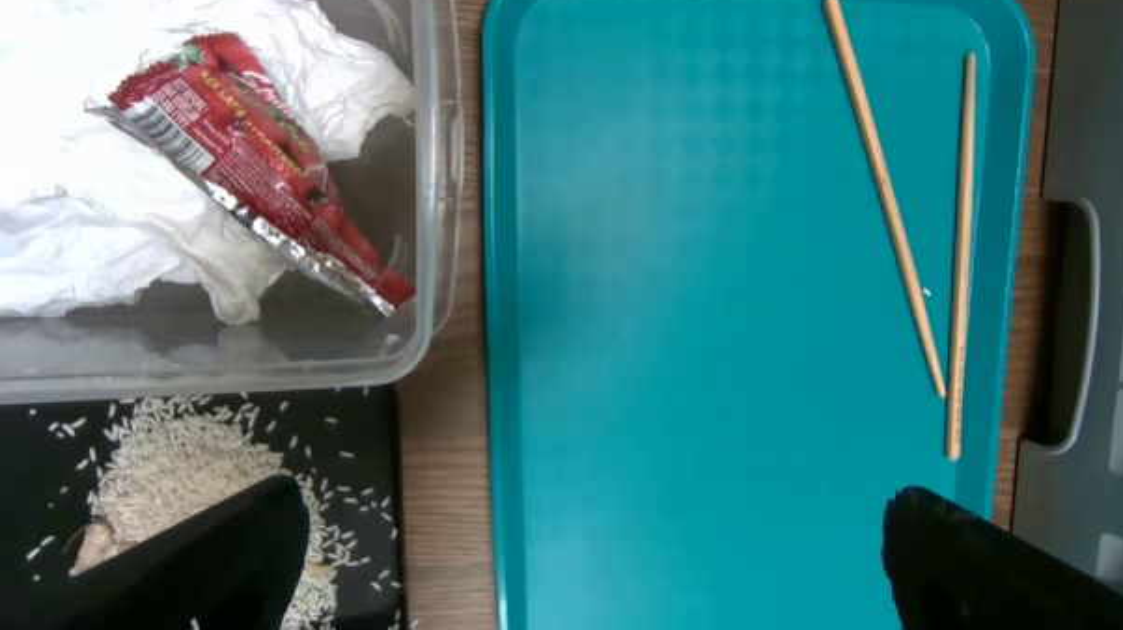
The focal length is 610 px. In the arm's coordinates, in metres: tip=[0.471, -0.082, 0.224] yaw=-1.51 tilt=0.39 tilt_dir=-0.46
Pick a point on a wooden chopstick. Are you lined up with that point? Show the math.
Wooden chopstick: pixel (834, 15)
Going straight down, the gripper lands at: (509, 310)
Offset right in the picture ≈ 0.172 m
Offset up in the picture ≈ 0.157 m
Picture right, in the arm's axes = (cos(yaw), sin(yaw)) = (cos(-1.51), sin(-1.51)) = (0.061, -0.998)
Picture up, in the arm's axes = (-sin(yaw), cos(yaw)) = (0.998, 0.061)
Move = offset right × picture right + offset up × picture up = 0.172 × (0.061, -0.998) + 0.157 × (0.998, 0.061) = (0.167, -0.162) m
Goal = tip + move = (0.471, -0.082) + (0.167, -0.162) = (0.638, -0.244) m
Distance to move = √(0.167² + (-0.162)²) = 0.233 m
Lined up (within 0.02 m)? 0.233 ≥ 0.02, so no
